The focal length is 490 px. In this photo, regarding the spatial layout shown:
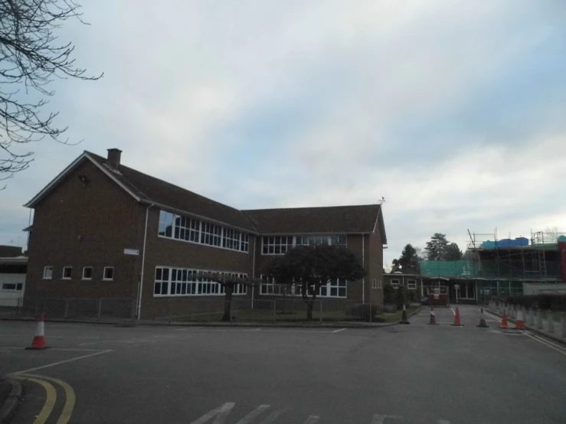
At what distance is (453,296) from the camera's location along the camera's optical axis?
2564 inches

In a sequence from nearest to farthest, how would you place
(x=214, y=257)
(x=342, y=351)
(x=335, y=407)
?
(x=335, y=407), (x=342, y=351), (x=214, y=257)

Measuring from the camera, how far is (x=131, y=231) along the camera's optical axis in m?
26.9

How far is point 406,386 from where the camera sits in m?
8.49

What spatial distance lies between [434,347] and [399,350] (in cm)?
157

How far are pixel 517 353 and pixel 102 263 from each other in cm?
2180

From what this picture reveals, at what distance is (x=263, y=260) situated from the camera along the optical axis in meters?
41.6

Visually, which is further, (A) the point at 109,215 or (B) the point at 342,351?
(A) the point at 109,215

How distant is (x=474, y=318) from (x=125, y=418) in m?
29.2

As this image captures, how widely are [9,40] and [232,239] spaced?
30424 millimetres

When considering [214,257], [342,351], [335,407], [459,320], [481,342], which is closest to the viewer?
[335,407]

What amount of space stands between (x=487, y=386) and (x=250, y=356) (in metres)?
5.58

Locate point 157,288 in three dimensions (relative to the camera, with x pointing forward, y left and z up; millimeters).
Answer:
(28000, 7203, -4370)

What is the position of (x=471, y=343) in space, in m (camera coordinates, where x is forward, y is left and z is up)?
(16.06, -6.20, -4.32)

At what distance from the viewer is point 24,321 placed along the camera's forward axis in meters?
25.6

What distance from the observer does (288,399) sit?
745 cm

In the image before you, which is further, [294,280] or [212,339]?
[294,280]

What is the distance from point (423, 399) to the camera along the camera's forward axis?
24.7 feet

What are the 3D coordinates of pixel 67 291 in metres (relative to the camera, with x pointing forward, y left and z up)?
(28.25, 12.50, -4.59)

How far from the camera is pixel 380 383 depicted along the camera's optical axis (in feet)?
28.6

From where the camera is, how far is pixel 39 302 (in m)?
27.6

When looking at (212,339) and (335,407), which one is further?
(212,339)

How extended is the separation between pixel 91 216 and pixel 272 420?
25.1m
